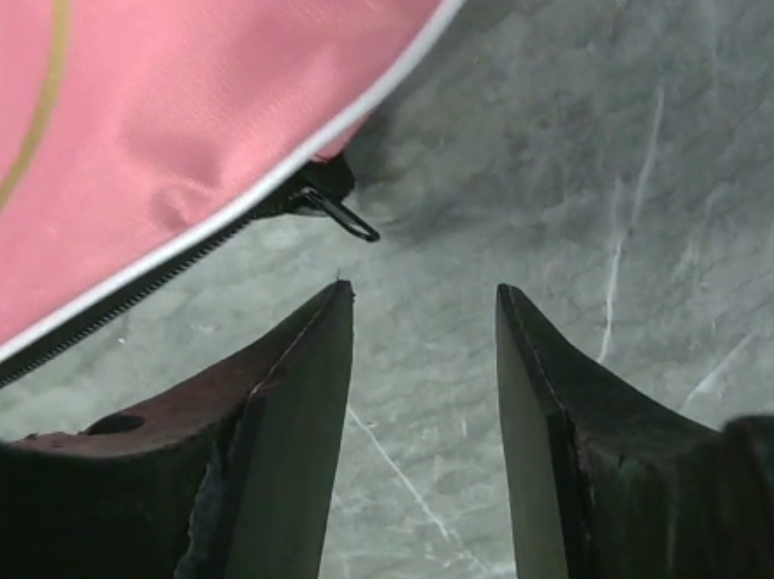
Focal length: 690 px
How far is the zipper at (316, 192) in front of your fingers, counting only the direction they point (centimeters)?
About 1.2 cm.
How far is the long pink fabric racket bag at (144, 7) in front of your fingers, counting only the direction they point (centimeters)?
About 1.5 cm.
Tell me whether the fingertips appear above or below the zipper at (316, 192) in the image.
Below.
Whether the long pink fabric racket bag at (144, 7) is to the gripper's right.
No.
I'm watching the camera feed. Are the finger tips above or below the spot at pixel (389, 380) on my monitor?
Above.
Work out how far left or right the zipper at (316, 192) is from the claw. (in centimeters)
Left by 2.1 cm.
